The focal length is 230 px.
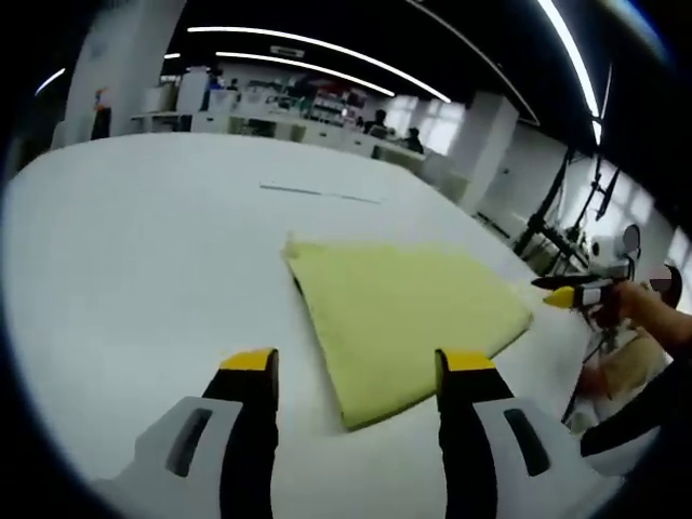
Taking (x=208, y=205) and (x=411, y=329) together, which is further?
(x=208, y=205)

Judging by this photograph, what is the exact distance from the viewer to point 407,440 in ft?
0.423

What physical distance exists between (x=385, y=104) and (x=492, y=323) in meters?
7.152

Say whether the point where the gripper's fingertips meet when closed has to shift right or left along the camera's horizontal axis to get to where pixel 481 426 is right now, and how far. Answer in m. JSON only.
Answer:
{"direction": "right", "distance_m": 0.042}

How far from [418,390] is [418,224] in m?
0.401

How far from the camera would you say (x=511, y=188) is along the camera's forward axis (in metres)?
3.993

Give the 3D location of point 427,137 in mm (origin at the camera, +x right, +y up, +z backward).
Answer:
(1890, 3031, -5250)

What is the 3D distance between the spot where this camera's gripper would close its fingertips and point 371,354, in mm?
78

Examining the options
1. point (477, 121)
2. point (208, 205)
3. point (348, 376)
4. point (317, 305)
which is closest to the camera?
point (348, 376)

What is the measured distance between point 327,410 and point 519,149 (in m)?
5.649

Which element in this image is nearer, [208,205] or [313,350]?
[313,350]

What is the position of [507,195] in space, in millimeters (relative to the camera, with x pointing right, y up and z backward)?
(3322, 1282, -4096)

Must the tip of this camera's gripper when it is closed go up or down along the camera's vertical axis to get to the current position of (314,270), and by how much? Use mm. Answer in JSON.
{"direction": "up", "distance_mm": 32}

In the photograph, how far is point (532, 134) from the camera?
3.364 meters

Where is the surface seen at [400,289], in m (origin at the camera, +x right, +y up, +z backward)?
(0.057, -0.044, -0.282)

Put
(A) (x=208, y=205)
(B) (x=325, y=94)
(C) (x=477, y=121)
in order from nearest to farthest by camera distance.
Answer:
(A) (x=208, y=205), (C) (x=477, y=121), (B) (x=325, y=94)

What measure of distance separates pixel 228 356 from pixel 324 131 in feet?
7.818

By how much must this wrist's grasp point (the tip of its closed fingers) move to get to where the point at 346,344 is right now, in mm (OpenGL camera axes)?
(-5, -28, -66)

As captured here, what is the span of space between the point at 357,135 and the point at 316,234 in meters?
2.327

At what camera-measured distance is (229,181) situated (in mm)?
394

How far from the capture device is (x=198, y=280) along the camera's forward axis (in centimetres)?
19.0

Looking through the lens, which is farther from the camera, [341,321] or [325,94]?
[325,94]

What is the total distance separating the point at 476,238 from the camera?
58.9 cm

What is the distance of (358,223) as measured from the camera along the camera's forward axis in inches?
16.13

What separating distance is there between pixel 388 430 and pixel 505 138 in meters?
5.138

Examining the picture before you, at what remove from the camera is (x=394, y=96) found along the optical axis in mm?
5682

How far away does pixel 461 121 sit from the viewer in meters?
4.392
